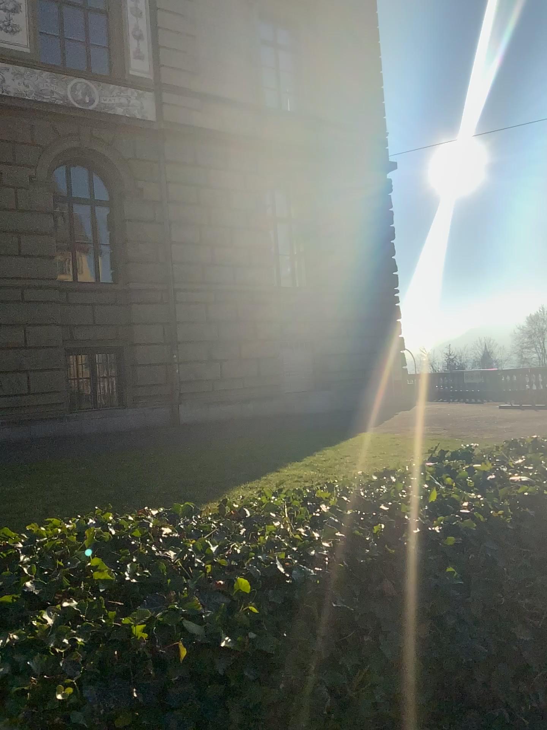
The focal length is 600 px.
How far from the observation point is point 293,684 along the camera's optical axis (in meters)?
1.20

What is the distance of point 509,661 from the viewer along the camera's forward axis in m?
1.53

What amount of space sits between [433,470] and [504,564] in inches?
23.9

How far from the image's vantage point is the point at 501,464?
2.30 meters

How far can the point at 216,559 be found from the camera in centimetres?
149

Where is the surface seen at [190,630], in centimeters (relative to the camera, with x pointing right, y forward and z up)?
(-17, 123, -55)

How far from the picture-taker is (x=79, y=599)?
1.31m

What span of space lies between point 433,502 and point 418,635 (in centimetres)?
51

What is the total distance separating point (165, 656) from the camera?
3.80 feet

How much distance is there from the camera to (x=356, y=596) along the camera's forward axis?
1.48m

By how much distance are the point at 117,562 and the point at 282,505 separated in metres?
0.58

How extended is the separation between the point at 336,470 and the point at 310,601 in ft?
3.57

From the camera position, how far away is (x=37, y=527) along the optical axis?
163cm

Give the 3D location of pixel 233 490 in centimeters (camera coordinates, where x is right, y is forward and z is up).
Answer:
(-14, 213, -47)

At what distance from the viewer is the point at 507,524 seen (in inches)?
71.4

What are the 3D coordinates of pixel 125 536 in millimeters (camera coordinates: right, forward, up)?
(-389, 1597, -473)
